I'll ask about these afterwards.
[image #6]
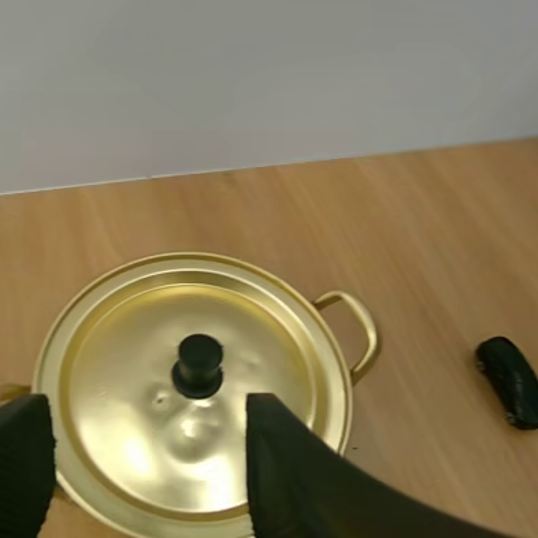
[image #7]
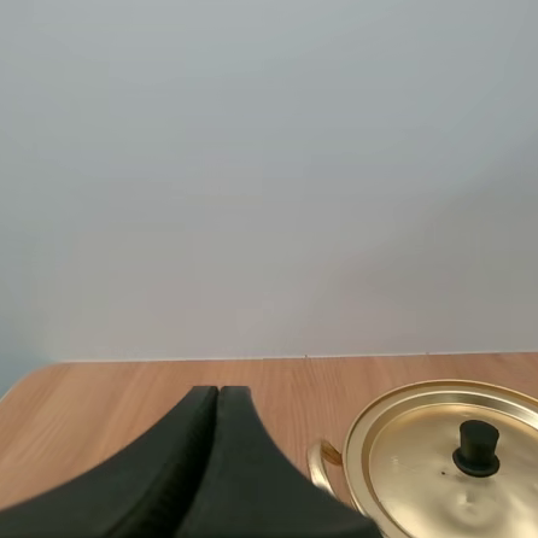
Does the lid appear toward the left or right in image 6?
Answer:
left
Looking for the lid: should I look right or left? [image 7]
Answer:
right
